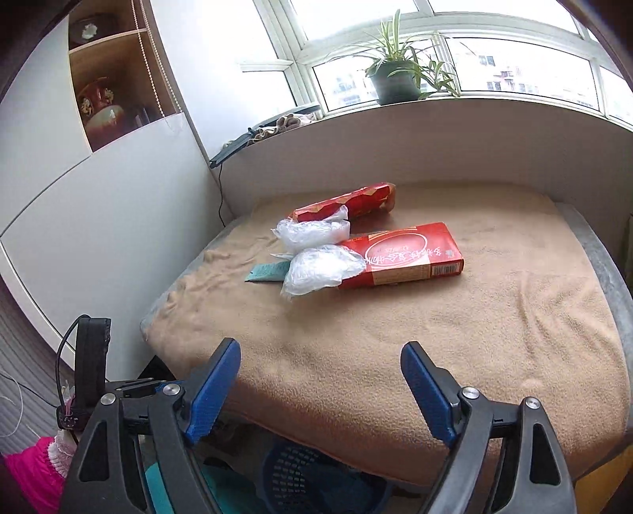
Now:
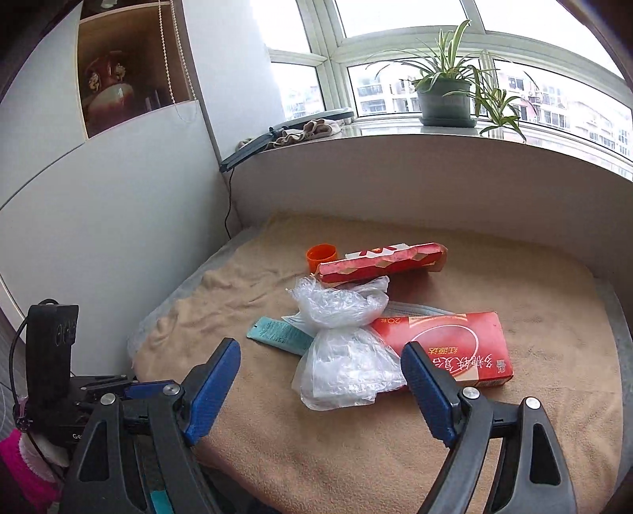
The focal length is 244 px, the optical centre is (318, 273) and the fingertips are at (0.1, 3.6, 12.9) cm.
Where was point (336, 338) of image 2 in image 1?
[310, 250]
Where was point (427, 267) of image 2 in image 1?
[383, 203]
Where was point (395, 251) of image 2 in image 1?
[352, 193]
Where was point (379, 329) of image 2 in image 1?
[345, 244]
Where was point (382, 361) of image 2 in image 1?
[345, 257]
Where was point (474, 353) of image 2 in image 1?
[423, 247]
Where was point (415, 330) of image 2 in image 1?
[373, 241]
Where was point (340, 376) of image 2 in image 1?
[312, 269]
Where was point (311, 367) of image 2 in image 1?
[291, 270]
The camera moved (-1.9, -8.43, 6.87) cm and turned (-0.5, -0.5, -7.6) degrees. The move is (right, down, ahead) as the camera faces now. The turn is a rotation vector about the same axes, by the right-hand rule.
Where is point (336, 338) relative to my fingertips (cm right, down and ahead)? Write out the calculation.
In image 1: (310, 250)
Lens distortion: small
Corrected for the turn = (310, 250) rotated by (0.5, 0.5, 7.6) degrees = (315, 247)
Parallax in y = 247 - 338 = -91 px
Pixels from centre = 247 - 273 = -26 px
Depth = (focal length * move down - pixels from centre * move ahead) / parallax = (244 * (-8.43) - (-26) * 6.87) / (-91) = (-2056.92 - (-178.62)) / (-91) = -1878.3 / (-91) = 20.6 cm
Right of the camera = (x - centre x) * depth / focal length = (336 - 318) * 20.6 / 244 = 1.5 cm
Down from the camera = (y - centre y) * depth / focal length = (338 - 273) * 20.6 / 244 = 5.5 cm
From the fingertips = (right, down, depth) - fingertips = (1.5, 5.5, 20.6) - (0.1, 3.6, 12.9) = (1.4, 1.9, 7.7) cm
Between the fingers? no
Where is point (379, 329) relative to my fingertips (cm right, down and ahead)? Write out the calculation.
In image 1: (345, 244)
Lens distortion: small
Corrected for the turn = (345, 244) rotated by (0.5, 0.5, 7.6) degrees = (351, 246)
Parallax in y = 246 - 329 = -83 px
Pixels from centre = 246 - 273 = -27 px
Depth = (focal length * move down - pixels from centre * move ahead) / parallax = (244 * (-8.43) - (-27) * 6.87) / (-83) = (-2056.92 - (-185.49)) / (-83) = -1871.43 / (-83) = 22.5 cm
Right of the camera ~ 5.9 cm
Down from the camera ~ 5.4 cm
From the fingertips = (right, down, depth) - fingertips = (5.9, 5.4, 22.5) - (0.1, 3.6, 12.9) = (5.8, 1.8, 9.6) cm
Between the fingers? no
